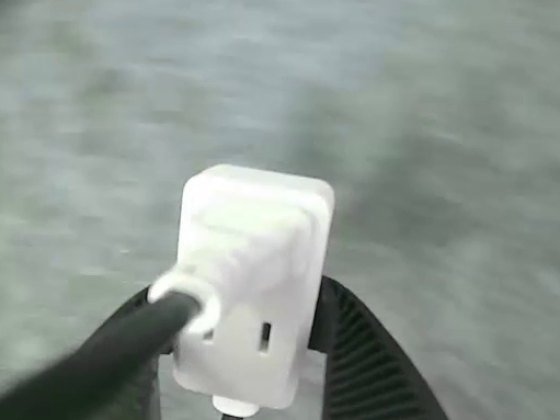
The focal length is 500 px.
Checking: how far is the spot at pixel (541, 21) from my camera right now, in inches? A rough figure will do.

6 in.

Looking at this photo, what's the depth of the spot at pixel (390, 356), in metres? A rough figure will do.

0.10 m.

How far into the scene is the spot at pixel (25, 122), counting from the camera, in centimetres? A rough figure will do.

17 cm.

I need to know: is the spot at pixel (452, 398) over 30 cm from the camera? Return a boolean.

False

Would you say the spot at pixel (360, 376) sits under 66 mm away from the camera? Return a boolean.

False

